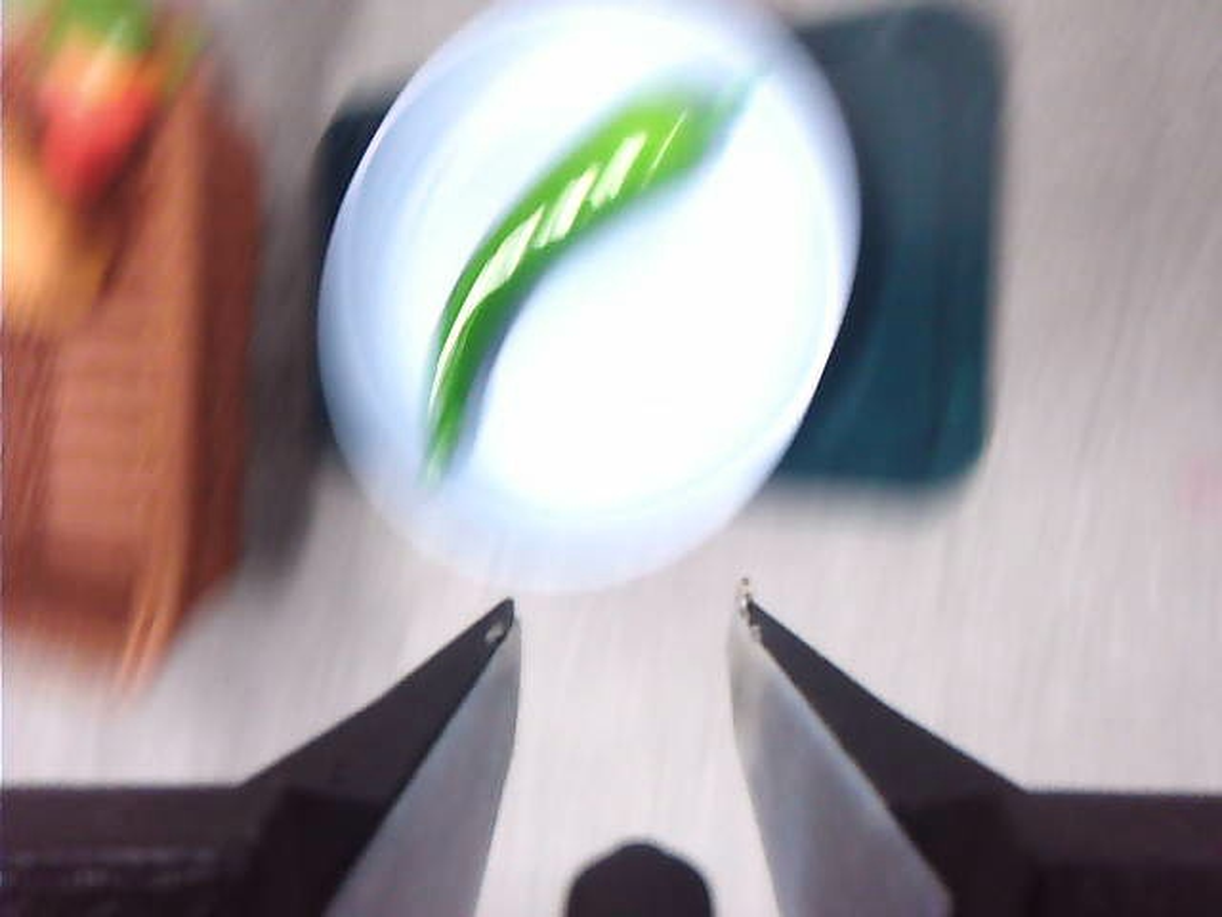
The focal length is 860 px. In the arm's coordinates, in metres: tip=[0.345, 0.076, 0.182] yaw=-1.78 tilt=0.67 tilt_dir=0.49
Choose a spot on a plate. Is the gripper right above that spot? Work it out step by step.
Plate: at (766, 383)
Spot straight below the gripper: (866, 611)
Gap right in the picture ≈ -0.024 m
Gap up in the picture ≈ 0.071 m
Picture right, in the arm's axes = (cos(yaw), sin(yaw)) = (cos(-1.78), sin(-1.78)) = (-0.208, -0.978)
Picture up, in the arm's axes = (-sin(yaw), cos(yaw)) = (0.978, -0.208)
Move = gap right × picture right + gap up × picture up = -0.024 × (-0.208, -0.978) + 0.071 × (0.978, -0.208) = (0.074, 0.009) m
Target = tip + move = (0.345, 0.076) + (0.074, 0.009) = (0.419, 0.085) m
Length of the move = √(0.074² + 0.009²) = 0.075 m
Lined up (within 0.02 m)? 0.075 ≥ 0.02, so no
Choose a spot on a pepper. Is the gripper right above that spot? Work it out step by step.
Pepper: at (554, 211)
Spot straight below the gripper: (866, 611)
Gap right in the picture ≈ -0.090 m
Gap up in the picture ≈ 0.130 m
Picture right, in the arm's axes = (cos(yaw), sin(yaw)) = (cos(-1.78), sin(-1.78)) = (-0.208, -0.978)
Picture up, in the arm's axes = (-sin(yaw), cos(yaw)) = (0.978, -0.208)
Move = gap right × picture right + gap up × picture up = -0.090 × (-0.208, -0.978) + 0.130 × (0.978, -0.208) = (0.146, 0.061) m
Target = tip + move = (0.345, 0.076) + (0.146, 0.061) = (0.491, 0.137) m
Length of the move = √(0.146² + 0.061²) = 0.158 m
Lined up (within 0.02 m)? 0.158 ≥ 0.02, so no
